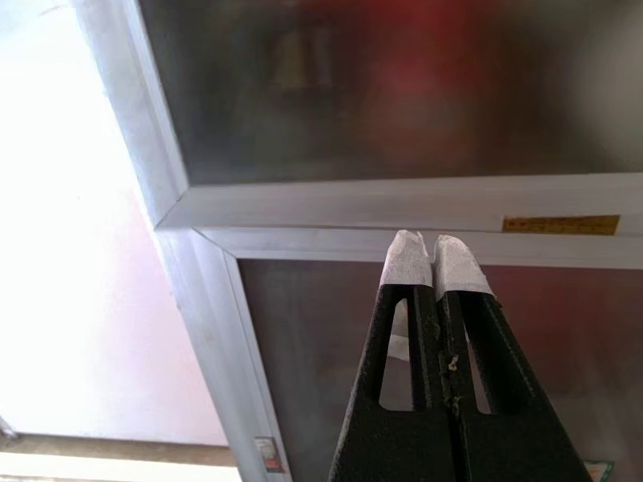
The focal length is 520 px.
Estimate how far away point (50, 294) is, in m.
0.80
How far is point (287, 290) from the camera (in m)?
0.46
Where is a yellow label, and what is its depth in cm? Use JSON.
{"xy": [541, 225], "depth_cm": 39.2}
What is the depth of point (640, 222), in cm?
38.5
